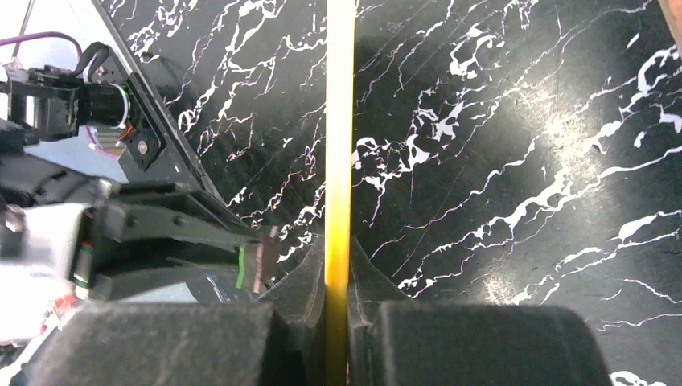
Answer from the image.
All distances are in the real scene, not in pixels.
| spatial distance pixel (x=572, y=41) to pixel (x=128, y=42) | 55.8 cm |
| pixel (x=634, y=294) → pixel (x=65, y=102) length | 61.8 cm |
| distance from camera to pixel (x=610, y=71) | 25.0 cm |
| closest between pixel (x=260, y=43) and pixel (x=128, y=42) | Pixel (x=260, y=43) |
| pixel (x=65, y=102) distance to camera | 42.6 cm |
